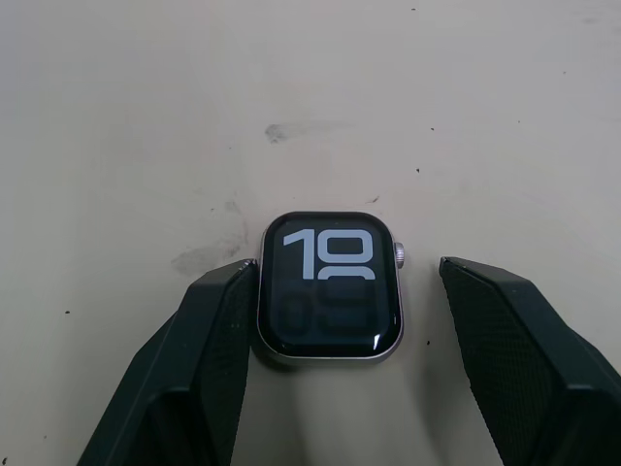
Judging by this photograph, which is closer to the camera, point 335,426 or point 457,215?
point 335,426

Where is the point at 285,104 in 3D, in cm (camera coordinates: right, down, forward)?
(-0.9, -4.7, 14.4)

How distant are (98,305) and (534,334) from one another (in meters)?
0.100

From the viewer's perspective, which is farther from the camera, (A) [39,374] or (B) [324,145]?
(B) [324,145]

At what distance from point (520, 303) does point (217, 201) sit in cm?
8.6

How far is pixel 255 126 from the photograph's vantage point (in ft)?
0.451

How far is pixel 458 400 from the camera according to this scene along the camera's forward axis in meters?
0.089

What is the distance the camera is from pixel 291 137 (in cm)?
13.5

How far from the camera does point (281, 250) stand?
3.98 inches

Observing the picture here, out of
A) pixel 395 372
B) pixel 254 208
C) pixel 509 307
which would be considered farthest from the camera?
pixel 254 208

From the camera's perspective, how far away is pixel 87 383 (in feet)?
0.295

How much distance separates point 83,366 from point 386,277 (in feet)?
0.251

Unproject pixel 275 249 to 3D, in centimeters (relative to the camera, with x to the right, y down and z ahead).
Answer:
(-0.9, 0.5, 10.2)

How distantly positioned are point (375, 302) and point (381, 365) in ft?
0.051

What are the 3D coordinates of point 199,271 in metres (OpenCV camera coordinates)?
(-0.030, 0.011, 0.106)

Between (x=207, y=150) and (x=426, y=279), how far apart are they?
82 millimetres

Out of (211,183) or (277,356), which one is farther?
(211,183)

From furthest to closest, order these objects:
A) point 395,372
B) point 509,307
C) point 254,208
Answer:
point 254,208, point 395,372, point 509,307

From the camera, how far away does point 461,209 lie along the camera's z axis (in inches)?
4.69

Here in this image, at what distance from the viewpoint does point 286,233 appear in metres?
0.104

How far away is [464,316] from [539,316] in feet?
0.095

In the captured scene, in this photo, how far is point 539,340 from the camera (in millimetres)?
63

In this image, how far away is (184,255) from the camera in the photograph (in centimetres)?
10.9
